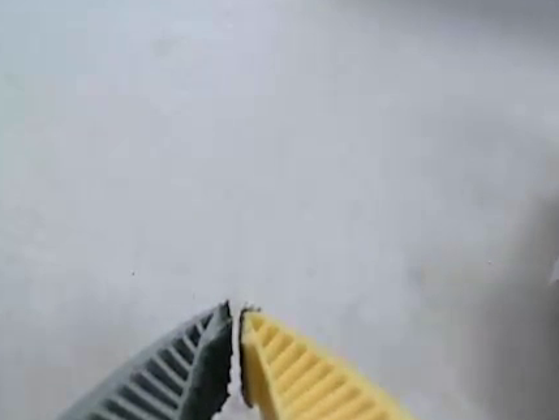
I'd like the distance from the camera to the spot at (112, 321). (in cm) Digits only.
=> 23.2
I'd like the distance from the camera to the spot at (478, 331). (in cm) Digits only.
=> 23.3
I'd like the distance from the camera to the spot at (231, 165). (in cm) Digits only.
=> 29.0
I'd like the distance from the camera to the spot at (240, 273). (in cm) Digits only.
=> 24.9
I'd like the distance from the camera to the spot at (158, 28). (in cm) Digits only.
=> 37.1
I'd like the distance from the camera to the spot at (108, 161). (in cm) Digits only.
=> 29.0
